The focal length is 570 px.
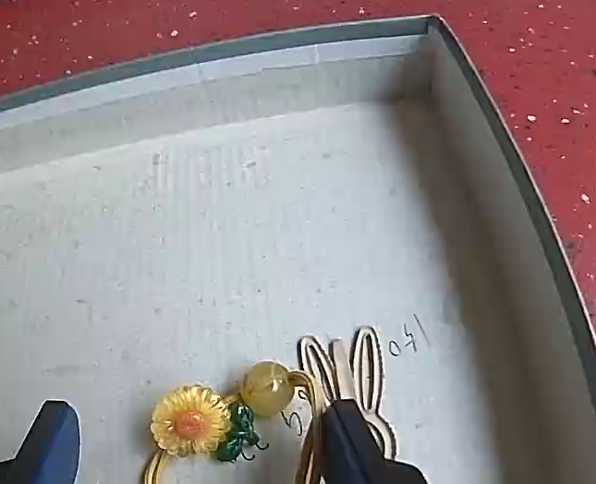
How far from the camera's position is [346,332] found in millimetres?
157

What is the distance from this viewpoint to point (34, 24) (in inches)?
11.27

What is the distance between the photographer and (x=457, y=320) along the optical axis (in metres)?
0.155

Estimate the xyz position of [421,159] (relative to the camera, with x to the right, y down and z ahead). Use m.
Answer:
(0.043, -0.028, 0.190)

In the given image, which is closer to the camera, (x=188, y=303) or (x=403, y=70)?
(x=188, y=303)

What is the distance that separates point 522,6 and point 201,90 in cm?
16.3

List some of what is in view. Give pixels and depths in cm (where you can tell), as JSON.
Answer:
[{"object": "limp sunflower hair tie", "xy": [231, 474]}, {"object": "tray", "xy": [508, 160], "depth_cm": 14.8}]

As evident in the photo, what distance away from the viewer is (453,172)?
18.3 centimetres

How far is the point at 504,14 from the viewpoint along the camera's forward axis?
24.0cm

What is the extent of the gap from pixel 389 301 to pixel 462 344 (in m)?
0.024

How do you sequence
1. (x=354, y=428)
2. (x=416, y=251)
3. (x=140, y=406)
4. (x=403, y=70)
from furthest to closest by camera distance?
(x=403, y=70), (x=416, y=251), (x=140, y=406), (x=354, y=428)

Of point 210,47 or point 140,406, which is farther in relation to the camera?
point 210,47

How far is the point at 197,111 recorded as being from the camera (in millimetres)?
202

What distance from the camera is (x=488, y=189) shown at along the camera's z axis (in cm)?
16.2

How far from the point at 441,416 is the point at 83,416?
0.099 metres

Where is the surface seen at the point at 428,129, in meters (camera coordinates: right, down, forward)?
(0.047, -0.040, 0.196)

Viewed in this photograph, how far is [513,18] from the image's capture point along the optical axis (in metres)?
0.237

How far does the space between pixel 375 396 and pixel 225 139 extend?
109 millimetres
